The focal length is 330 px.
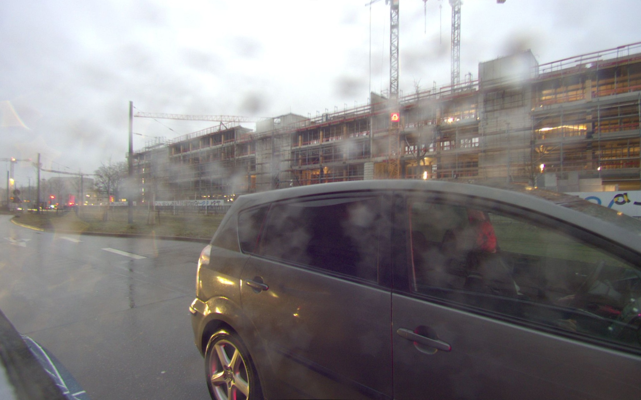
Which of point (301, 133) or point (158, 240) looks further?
point (301, 133)

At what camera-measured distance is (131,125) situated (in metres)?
27.2

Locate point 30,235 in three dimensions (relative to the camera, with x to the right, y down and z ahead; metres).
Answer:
(-14.05, 1.74, 16.43)

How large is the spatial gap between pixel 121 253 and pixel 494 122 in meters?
43.4

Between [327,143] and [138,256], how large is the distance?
62717mm

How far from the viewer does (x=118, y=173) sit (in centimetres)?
3050

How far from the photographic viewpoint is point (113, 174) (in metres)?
30.5

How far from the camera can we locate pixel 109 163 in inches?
1194

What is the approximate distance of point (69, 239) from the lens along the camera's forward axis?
554 inches

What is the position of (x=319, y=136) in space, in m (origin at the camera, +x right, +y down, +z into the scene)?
(0.81, -11.01, 60.60)

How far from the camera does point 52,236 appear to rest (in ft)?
51.5

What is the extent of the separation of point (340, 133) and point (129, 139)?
140 feet

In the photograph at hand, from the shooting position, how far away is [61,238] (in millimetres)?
14324

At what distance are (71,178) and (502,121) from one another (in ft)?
165

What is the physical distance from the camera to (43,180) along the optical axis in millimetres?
50375

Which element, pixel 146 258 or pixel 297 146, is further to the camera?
pixel 297 146

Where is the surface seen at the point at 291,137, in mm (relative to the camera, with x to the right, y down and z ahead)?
(-4673, -11819, 66199)

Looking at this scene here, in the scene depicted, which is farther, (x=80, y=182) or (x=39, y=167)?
(x=39, y=167)

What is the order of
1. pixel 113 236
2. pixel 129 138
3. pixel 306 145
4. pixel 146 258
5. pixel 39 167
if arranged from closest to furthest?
pixel 146 258, pixel 113 236, pixel 129 138, pixel 39 167, pixel 306 145

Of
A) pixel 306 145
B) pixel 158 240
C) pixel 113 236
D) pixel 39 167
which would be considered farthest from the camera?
pixel 306 145

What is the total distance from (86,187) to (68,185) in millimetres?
1681

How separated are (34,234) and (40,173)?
159 feet

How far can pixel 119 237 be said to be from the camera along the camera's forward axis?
14.4 m
